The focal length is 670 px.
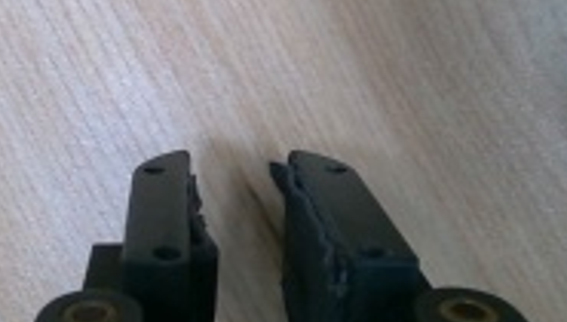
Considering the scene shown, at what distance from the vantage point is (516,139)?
0.373ft

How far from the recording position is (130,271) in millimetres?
70

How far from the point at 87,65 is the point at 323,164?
0.049 metres

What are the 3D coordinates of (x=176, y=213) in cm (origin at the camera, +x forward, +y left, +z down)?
(7.9, 1.3, 0.6)

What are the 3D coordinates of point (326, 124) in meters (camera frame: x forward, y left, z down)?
(0.115, -0.007, -0.006)

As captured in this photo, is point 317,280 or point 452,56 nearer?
point 317,280

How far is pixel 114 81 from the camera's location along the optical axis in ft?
0.378

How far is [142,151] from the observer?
0.116 m

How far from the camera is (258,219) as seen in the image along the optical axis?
11.7 centimetres

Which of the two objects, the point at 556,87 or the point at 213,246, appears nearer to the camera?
the point at 213,246

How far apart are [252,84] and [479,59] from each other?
3.7cm

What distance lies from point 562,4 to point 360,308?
2.61 inches

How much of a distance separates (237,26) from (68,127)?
1.38 inches

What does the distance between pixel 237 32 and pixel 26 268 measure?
0.192ft

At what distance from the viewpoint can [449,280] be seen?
0.117m

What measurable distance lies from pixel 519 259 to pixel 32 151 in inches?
3.38

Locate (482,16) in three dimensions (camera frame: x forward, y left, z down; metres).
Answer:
(0.112, -0.031, -0.023)

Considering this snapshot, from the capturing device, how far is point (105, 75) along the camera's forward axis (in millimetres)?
115

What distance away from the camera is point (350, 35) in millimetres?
113

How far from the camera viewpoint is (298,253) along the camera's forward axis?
8.6 cm
